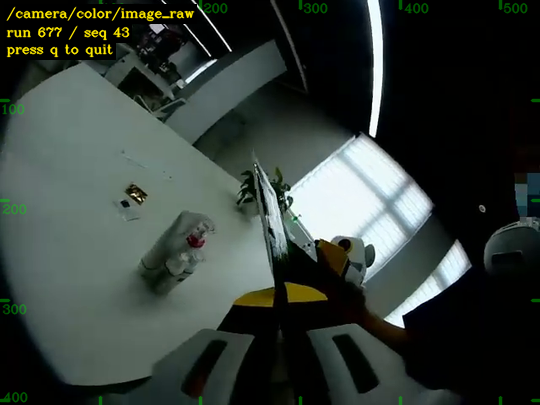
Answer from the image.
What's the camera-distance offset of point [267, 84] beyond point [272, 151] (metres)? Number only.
0.69
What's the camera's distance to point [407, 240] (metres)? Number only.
1.93
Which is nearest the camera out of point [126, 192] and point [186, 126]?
point [126, 192]
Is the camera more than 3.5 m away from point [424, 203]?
No
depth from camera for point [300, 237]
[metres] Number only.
2.45
